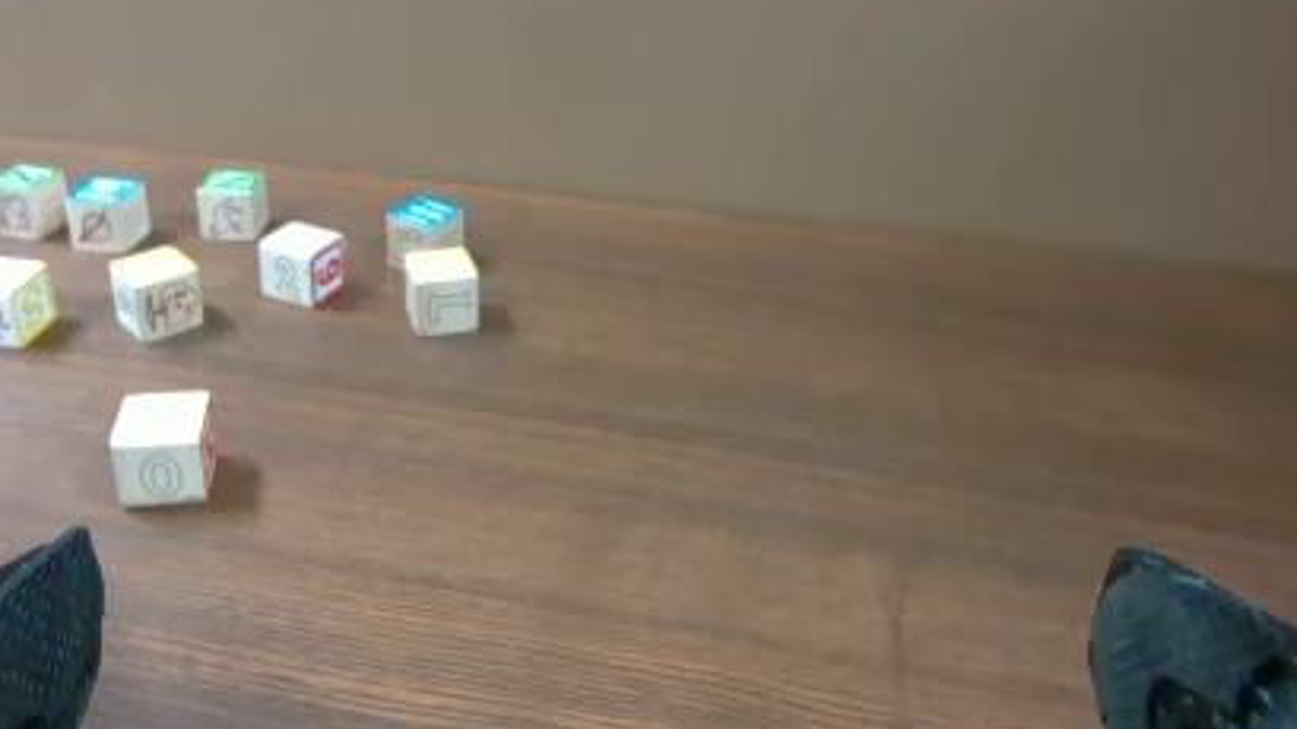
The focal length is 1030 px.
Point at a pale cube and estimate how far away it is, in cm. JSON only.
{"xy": [160, 438], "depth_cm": 35.9}
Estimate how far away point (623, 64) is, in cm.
61.1
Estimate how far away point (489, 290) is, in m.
0.528
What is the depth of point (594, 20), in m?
0.603
